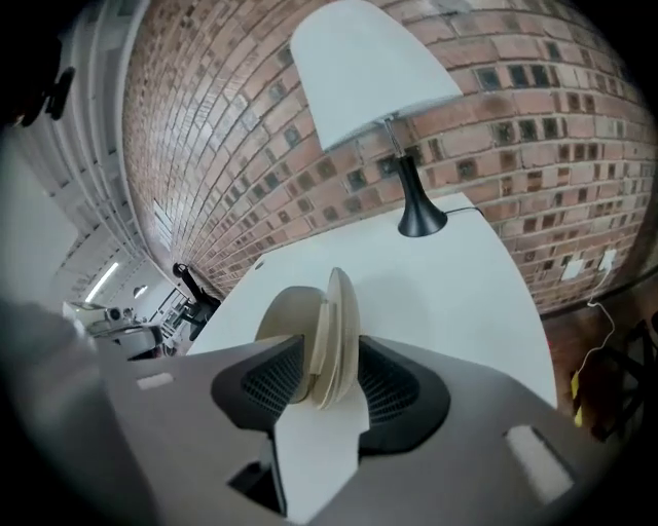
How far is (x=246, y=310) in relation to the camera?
39.1cm

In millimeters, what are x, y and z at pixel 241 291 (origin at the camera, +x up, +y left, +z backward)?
(-112, 330, -522)

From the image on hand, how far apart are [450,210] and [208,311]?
2387 millimetres

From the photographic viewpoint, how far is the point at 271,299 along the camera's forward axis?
1.192 feet

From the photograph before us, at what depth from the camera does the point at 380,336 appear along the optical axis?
0.557 feet

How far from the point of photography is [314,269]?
366 millimetres

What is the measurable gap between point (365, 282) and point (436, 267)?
0.111 metres

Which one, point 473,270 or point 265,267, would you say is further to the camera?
point 265,267

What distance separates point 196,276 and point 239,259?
1.681 metres

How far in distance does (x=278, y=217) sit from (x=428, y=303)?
528mm

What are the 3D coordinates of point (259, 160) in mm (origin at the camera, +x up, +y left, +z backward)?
(307, 216, -402)

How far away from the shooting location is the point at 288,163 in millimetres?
385

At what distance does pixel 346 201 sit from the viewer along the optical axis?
0.411 meters

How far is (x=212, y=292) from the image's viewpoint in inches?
72.60

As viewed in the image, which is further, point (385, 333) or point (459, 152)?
point (459, 152)

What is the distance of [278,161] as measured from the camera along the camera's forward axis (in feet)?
1.276

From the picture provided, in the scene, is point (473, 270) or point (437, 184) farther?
point (437, 184)
